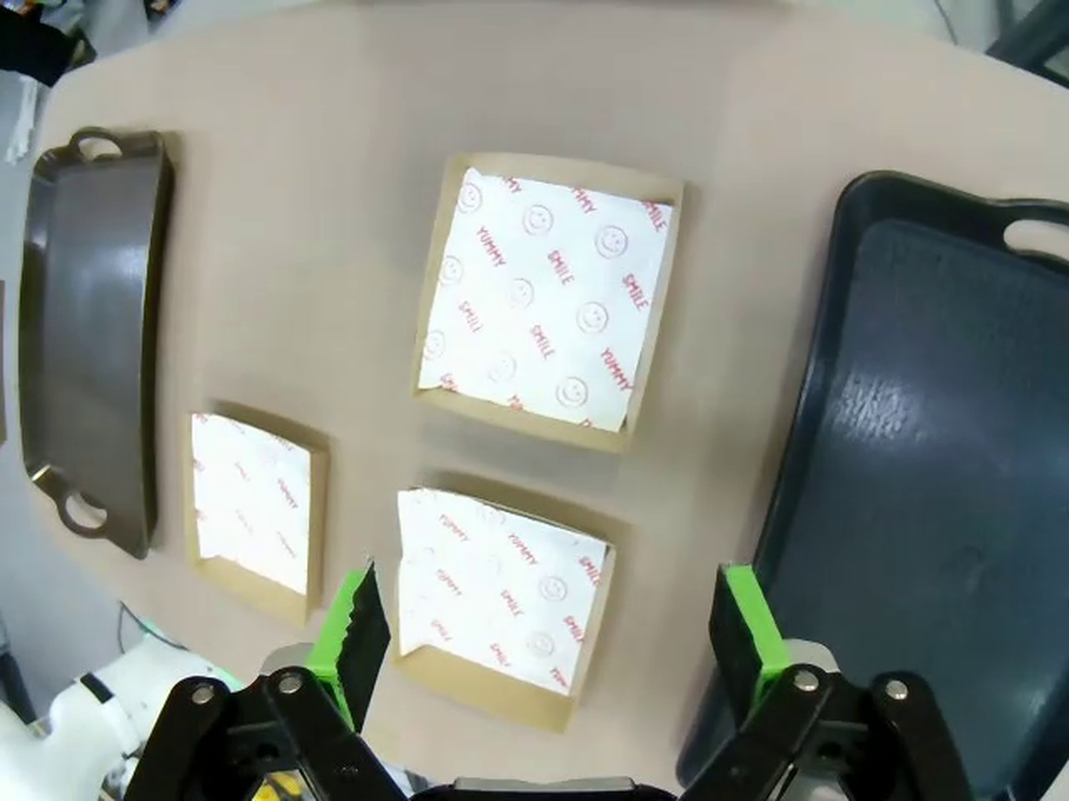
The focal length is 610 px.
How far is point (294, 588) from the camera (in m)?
0.437
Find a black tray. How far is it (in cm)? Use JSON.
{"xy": [97, 209], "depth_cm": 45.2}
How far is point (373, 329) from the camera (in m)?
0.375
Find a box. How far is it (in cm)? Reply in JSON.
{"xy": [655, 192], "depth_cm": 30.3}
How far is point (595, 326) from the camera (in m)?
0.330
